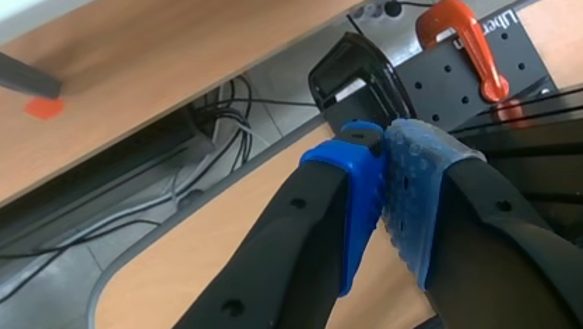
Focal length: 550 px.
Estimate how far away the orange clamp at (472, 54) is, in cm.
49.2
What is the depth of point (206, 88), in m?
0.461
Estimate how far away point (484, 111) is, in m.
0.463
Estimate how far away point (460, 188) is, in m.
0.097
